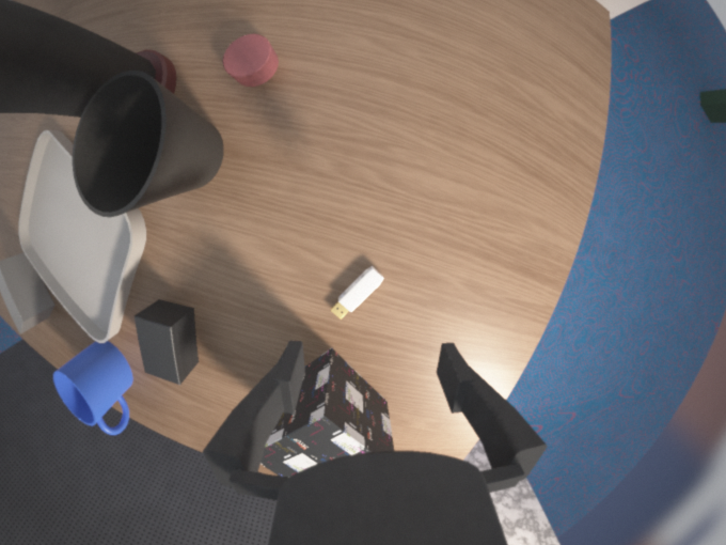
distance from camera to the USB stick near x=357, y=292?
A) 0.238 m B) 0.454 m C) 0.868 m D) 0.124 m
A
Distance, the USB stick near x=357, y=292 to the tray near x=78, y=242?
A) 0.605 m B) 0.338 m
B
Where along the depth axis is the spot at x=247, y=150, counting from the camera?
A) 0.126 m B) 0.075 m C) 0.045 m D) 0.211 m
D
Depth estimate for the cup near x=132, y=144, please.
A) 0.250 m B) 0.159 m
B
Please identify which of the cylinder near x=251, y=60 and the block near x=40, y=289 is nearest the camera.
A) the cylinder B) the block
A
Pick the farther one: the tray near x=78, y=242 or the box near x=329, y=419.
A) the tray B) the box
A
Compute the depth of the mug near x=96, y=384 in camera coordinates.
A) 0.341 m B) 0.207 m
B
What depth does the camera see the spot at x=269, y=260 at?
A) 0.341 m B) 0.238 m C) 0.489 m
B
